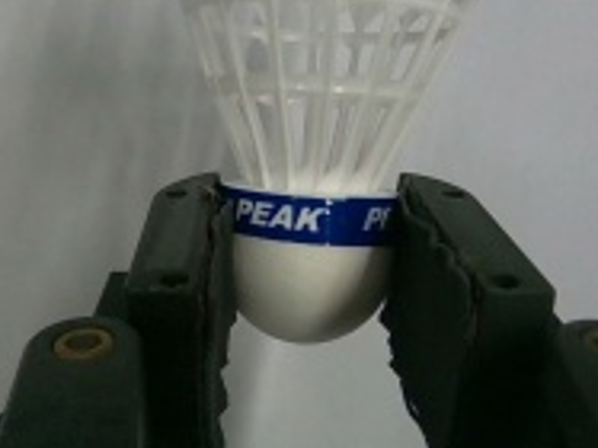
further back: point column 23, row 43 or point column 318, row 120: point column 23, row 43
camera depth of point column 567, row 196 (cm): 17.1
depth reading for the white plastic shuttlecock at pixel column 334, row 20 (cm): 8.2
